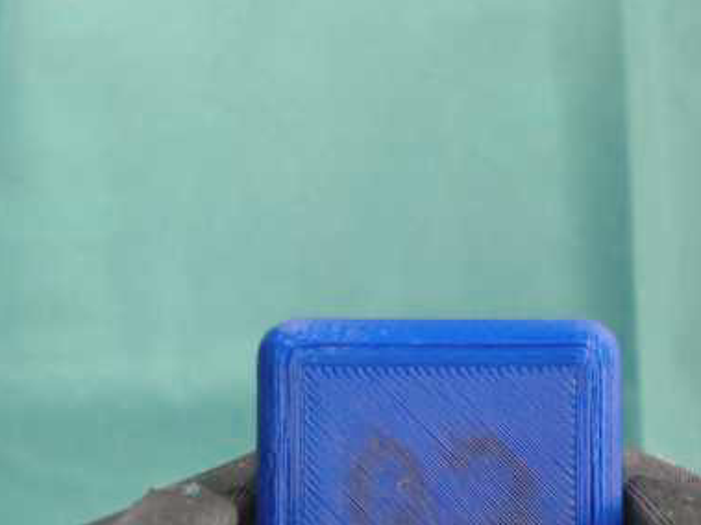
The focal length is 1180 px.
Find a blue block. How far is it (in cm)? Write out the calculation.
Position in the image: (441, 503)
Edges: (259, 493), (620, 493)
Size in pixels = 620 - 259 = 361 px
Physical size ≈ 4.2 cm
Depth = focal length * physical size / size in pixels = 1180 * 4.2 / 361 = 13.7 cm
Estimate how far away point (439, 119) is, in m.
0.43
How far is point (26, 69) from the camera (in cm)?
42.8
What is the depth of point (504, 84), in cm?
43.2
